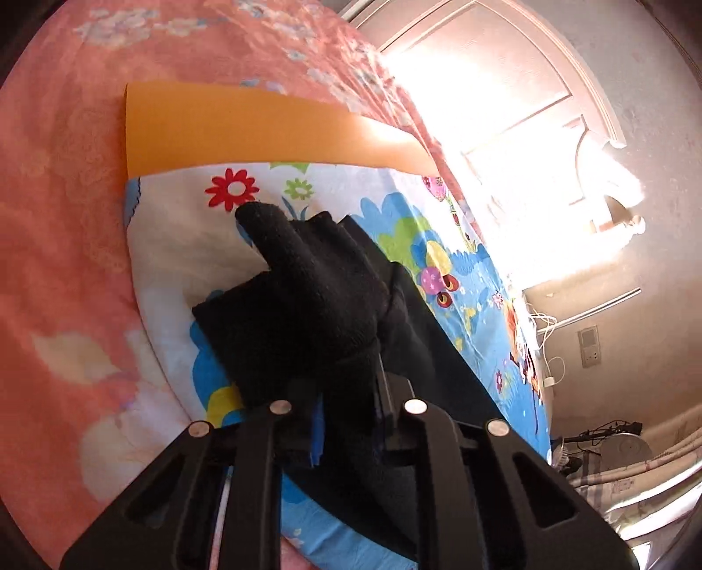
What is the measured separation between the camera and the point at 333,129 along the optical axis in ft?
1.066

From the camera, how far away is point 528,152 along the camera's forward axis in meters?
0.695

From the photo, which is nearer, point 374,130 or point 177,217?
point 177,217

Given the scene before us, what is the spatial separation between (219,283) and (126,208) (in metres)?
0.092

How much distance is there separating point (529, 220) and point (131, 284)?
1.023 meters

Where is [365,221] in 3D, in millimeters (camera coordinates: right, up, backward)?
(16, 74, -296)

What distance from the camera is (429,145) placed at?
639 millimetres

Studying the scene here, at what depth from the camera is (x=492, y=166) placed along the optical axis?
2.618 ft

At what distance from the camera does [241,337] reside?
6.21 inches

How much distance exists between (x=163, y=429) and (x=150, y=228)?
0.422ft

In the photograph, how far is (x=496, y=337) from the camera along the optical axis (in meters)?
0.437

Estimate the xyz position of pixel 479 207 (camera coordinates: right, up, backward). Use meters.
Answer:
(0.330, 0.208, -0.622)

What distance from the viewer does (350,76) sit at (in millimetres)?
511

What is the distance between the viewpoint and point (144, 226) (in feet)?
0.462

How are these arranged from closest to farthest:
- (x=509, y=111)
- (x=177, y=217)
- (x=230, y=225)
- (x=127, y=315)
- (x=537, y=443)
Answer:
(x=127, y=315), (x=177, y=217), (x=230, y=225), (x=537, y=443), (x=509, y=111)

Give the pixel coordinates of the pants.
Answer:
(303, 298)

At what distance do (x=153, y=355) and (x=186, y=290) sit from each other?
4.7cm

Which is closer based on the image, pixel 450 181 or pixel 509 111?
pixel 450 181
